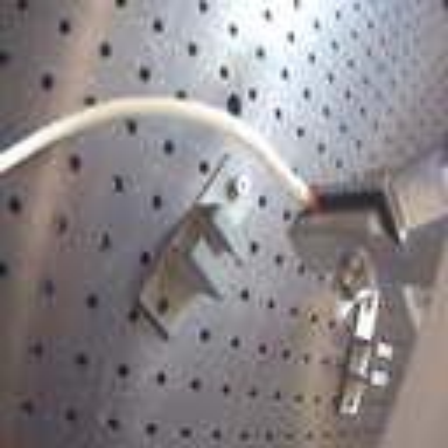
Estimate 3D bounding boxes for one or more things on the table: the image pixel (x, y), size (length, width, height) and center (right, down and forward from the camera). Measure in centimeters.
- gray metal bracket: [190, 267], [8.7, 2.9, 2.9], [-0.8, 0.9, 20.8] cm

